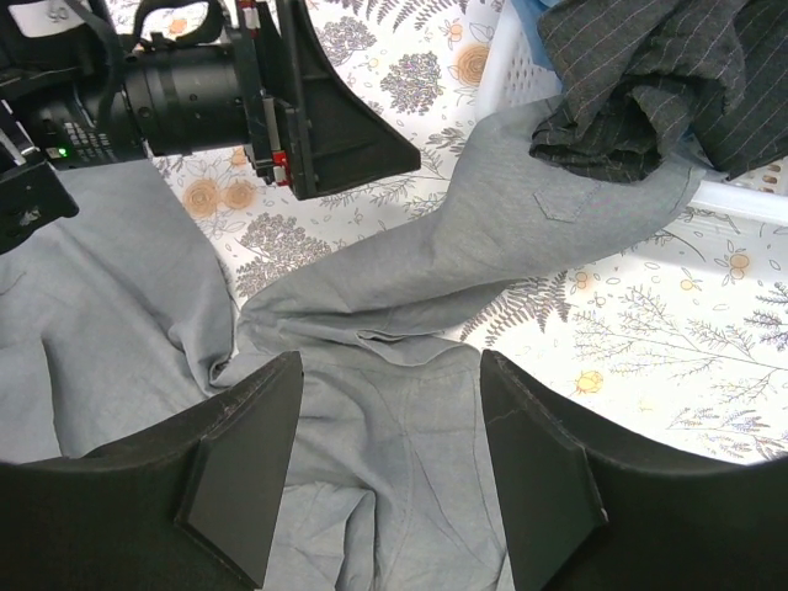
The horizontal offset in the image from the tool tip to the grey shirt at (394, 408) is 0.001 m to the right.
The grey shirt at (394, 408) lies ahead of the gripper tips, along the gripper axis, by 0.110 m.
